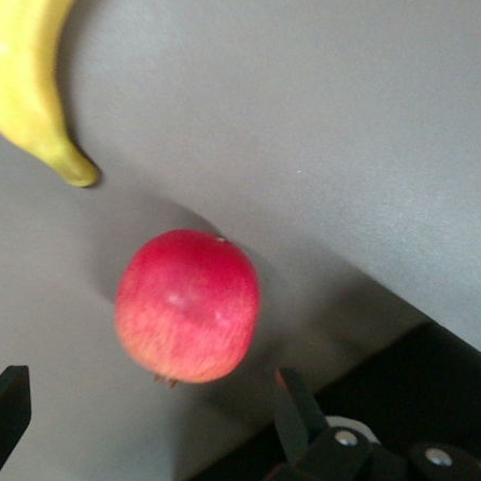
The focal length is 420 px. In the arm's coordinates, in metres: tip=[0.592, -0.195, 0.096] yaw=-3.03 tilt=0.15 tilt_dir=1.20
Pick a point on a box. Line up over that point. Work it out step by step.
Box: at (444, 401)
Going straight down, the gripper lands at: (161, 352)
Gap right in the image: about 0.135 m
Gap up in the image: about -0.029 m
Image right, in the arm's axes = (cos(yaw), sin(yaw)) = (cos(-3.03), sin(-3.03)) = (-0.994, -0.111)
Image up, in the arm's axes = (-sin(yaw), cos(yaw)) = (0.111, -0.994)
Move = gap right * image right + gap up * image up = 0.135 * (-0.994, -0.111) + (-0.029) * (0.111, -0.994) = (-0.137, 0.014) m
Goal = tip + move = (0.592, -0.195) + (-0.137, 0.014) = (0.455, -0.181) m
Length of the move = sqrt((-0.137)^2 + 0.014^2) = 0.138 m
Lined up before the move (within 0.02 m)? 0.138 >= 0.02, so no
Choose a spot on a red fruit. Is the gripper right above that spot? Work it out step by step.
Red fruit: at (187, 306)
Going straight down, the gripper lands at: (161, 352)
Gap right in the image: about 0.013 m
Gap up in the image: about 0.023 m
Image right, in the arm's axes = (cos(yaw), sin(yaw)) = (cos(-3.03), sin(-3.03)) = (-0.994, -0.111)
Image up, in the arm's axes = (-sin(yaw), cos(yaw)) = (0.111, -0.994)
Move = gap right * image right + gap up * image up = 0.013 * (-0.994, -0.111) + 0.023 * (0.111, -0.994) = (-0.010, -0.024) m
Goal = tip + move = (0.592, -0.195) + (-0.010, -0.024) = (0.582, -0.219) m
Length of the move = sqrt((-0.010)^2 + (-0.024)^2) = 0.026 m
Lined up (within 0.02 m)? 0.026 >= 0.02, so no
